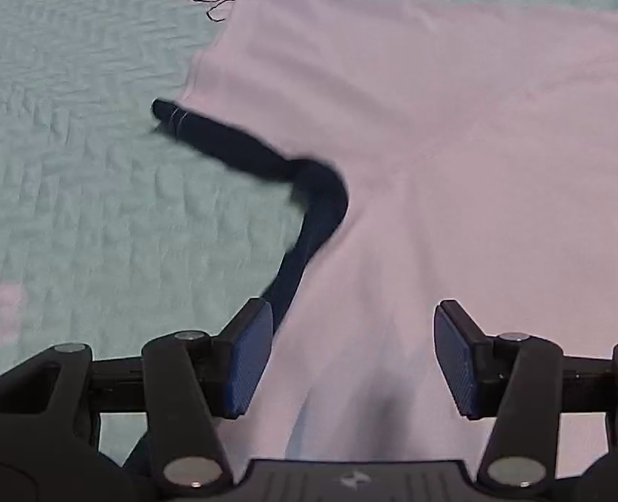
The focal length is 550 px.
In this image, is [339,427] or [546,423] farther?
[339,427]

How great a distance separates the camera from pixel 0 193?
285 millimetres

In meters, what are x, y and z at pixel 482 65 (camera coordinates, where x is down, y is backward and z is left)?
(-0.110, -0.305, -0.103)

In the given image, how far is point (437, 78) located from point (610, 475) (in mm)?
284

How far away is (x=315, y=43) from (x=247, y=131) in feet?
0.333

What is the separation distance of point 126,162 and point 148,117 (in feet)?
0.122

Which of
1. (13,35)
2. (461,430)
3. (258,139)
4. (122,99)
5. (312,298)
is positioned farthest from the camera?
(13,35)

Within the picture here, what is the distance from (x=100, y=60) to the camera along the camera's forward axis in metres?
0.354

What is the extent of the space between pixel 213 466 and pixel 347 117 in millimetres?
251

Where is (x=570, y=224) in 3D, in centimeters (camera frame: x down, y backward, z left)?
(-1.0, -22.8, -11.7)

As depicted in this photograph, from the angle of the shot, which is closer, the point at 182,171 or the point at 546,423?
the point at 546,423

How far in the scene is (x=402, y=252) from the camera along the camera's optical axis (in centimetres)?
23.2

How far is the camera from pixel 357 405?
195 millimetres

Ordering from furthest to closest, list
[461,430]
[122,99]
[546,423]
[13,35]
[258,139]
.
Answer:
[13,35] > [122,99] > [258,139] > [461,430] > [546,423]

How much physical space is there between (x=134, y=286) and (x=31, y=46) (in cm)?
27.2

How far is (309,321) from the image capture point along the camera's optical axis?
21.9 cm

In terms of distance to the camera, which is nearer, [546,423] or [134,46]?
[546,423]

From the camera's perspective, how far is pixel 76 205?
10.73 inches

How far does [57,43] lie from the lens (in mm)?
380

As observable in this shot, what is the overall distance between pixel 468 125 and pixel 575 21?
5.85 inches

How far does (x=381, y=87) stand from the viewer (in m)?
0.302

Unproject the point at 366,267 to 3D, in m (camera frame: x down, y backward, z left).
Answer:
(0.007, -0.231, -0.024)

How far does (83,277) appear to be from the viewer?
9.63 inches
